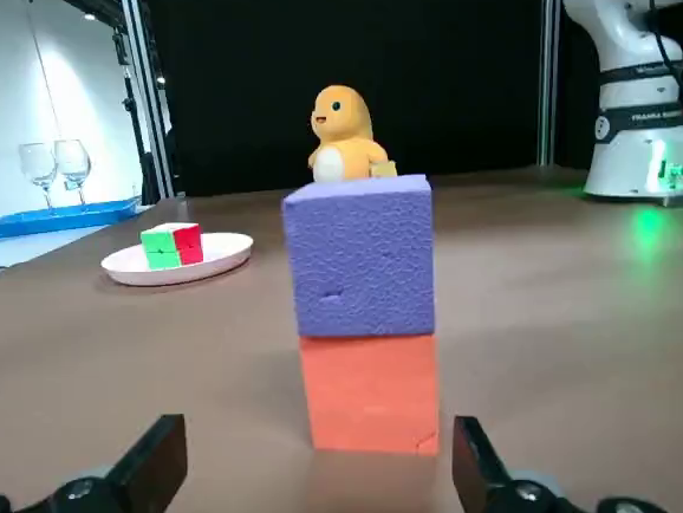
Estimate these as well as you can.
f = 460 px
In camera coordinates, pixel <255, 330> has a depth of 0.372m.
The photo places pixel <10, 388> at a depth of 0.312m.
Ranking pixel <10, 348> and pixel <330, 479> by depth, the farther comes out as pixel <10, 348>.
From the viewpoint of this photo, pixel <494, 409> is 0.240m away.
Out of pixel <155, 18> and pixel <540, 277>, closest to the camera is pixel <540, 277>.
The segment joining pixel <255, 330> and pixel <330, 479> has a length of 0.187m.
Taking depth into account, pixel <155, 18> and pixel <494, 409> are 1.393m apart.
